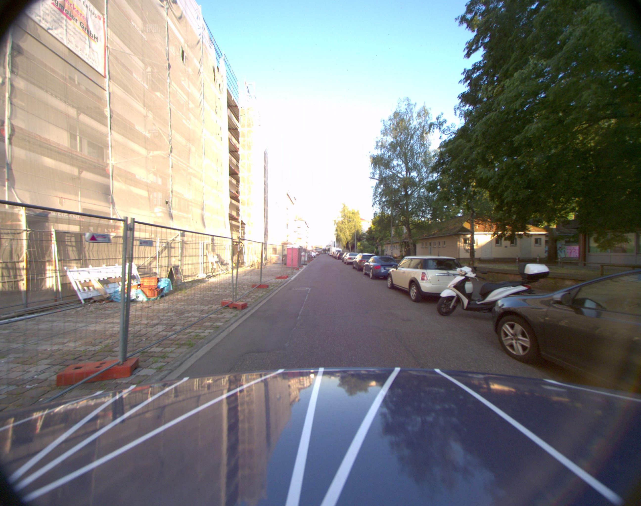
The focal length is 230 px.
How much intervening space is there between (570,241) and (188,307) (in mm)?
41076

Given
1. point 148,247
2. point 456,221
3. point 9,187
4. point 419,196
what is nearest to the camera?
point 9,187

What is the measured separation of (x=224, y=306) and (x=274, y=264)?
2130cm

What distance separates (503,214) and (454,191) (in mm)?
3553

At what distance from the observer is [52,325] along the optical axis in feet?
16.5

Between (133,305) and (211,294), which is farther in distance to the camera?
(211,294)

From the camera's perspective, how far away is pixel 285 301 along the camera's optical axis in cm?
778

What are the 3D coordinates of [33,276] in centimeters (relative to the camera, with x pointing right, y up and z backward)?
(-933, -66, -729)

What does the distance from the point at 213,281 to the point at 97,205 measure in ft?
18.5

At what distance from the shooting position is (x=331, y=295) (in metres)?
8.52

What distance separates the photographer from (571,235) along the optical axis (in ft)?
82.8

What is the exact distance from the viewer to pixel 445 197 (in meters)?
9.09

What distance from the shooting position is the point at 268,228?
97.0ft

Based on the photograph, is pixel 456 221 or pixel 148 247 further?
pixel 456 221

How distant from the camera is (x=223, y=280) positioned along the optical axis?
1260 centimetres

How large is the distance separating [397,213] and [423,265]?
598 inches

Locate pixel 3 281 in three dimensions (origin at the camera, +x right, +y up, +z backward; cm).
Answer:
(-708, -58, -501)

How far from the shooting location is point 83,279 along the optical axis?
256 inches

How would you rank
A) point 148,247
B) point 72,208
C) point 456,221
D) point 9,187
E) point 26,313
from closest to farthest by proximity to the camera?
point 26,313 → point 9,187 → point 72,208 → point 148,247 → point 456,221

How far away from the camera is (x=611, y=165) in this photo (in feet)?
19.8

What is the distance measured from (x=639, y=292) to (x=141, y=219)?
14.7 meters

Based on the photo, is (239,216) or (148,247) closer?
(148,247)

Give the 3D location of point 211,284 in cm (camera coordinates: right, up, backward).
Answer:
(-547, -145, -1112)
